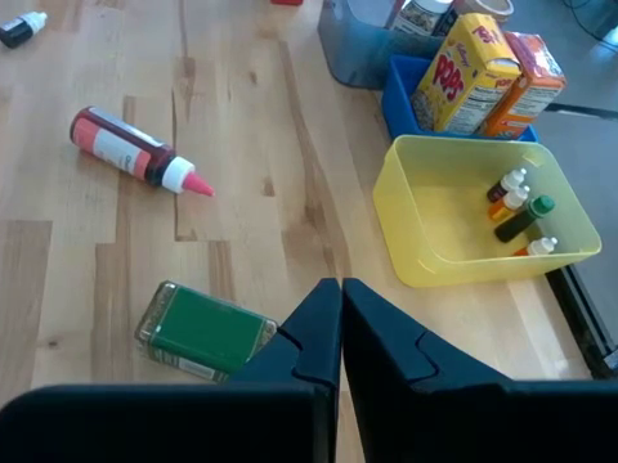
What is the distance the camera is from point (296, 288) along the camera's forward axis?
341 mm

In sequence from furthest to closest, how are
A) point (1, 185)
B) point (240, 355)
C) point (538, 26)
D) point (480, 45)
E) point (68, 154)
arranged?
point (538, 26) → point (480, 45) → point (68, 154) → point (1, 185) → point (240, 355)

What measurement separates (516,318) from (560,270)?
7.7 cm

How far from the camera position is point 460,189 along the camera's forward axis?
45.0 centimetres

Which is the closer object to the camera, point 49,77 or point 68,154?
point 68,154

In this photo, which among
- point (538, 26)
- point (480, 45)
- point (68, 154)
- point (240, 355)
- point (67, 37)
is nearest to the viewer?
point (240, 355)

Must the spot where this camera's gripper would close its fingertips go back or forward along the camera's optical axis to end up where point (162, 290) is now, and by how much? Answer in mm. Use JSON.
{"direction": "forward", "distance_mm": 160}

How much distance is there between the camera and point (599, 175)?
69.59 inches

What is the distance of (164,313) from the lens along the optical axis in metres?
0.261

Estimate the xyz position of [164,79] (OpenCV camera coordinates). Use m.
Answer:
(-0.143, -0.151, 0.413)

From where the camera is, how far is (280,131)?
0.421 m

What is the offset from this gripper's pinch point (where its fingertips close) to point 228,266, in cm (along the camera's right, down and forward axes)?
(-7.4, 1.0, 22.4)

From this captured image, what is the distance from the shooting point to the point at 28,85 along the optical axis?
1.199 feet

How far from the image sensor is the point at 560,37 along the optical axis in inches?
91.81

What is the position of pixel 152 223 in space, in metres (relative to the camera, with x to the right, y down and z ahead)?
(-0.124, -0.007, 0.334)

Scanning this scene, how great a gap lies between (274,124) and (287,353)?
0.381 m

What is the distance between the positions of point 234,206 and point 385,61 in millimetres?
241

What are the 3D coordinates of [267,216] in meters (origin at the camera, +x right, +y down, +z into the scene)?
(-0.036, -0.013, 0.367)

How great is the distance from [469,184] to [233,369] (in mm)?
322

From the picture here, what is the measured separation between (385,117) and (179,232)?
26.5 centimetres

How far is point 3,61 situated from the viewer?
0.370m

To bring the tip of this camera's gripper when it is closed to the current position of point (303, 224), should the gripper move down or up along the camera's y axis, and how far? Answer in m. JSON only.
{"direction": "up", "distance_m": 0.025}

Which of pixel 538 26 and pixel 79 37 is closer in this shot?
pixel 79 37

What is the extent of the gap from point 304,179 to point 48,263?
0.220m

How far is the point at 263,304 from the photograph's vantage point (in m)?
0.326

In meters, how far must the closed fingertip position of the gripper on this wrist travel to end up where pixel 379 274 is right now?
0.266

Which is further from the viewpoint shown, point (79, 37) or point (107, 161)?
point (79, 37)
